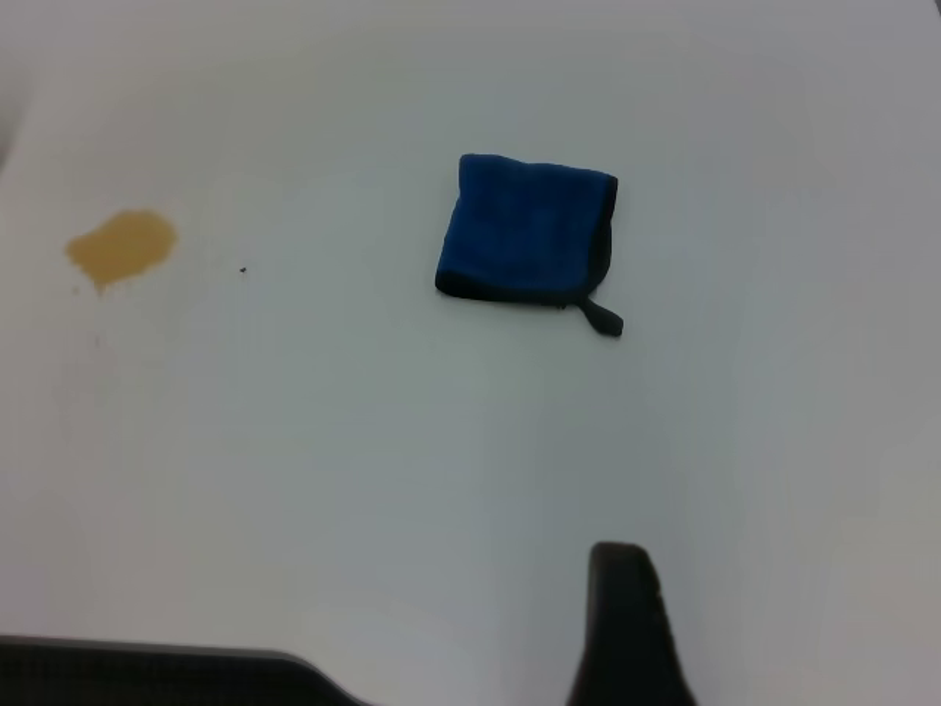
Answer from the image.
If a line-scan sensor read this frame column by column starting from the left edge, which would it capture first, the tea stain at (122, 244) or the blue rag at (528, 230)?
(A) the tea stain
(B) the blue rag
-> A
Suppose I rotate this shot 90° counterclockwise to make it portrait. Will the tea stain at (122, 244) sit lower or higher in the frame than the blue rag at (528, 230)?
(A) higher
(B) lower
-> B
